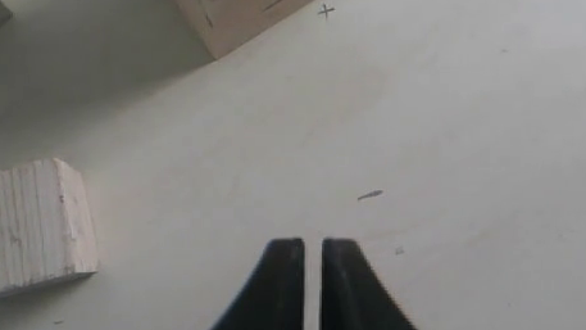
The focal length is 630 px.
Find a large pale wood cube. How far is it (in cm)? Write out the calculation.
Location: (17, 226)
Edges: (2, 172), (29, 288)
Size in the image = √((29 - 2)² + (288 - 172)²) = 119 px
Real size ≈ 5.0 cm
Depth = focal length × real size / size in the image = 630 × 5.0 / 119 = 26.5 cm
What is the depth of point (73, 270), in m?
0.262
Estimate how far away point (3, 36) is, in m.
0.330
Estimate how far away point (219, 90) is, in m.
0.337
